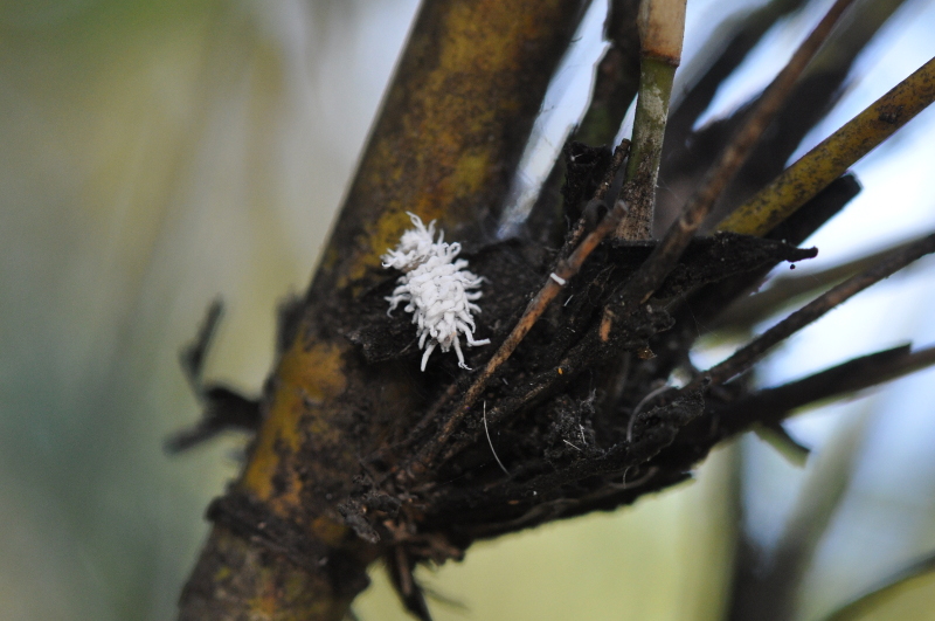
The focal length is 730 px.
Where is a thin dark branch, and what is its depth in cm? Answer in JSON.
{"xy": [538, 304], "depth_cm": 4.8}
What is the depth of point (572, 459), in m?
0.05
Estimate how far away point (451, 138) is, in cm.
6.3
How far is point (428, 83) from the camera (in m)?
0.06
